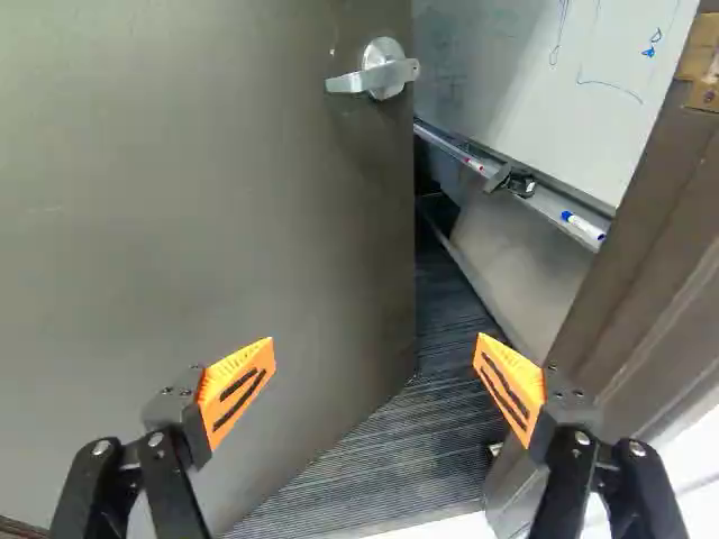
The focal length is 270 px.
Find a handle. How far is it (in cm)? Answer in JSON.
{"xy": [383, 70], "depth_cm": 38.7}
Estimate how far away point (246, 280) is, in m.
0.466
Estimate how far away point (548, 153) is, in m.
0.719
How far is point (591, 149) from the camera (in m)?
0.592
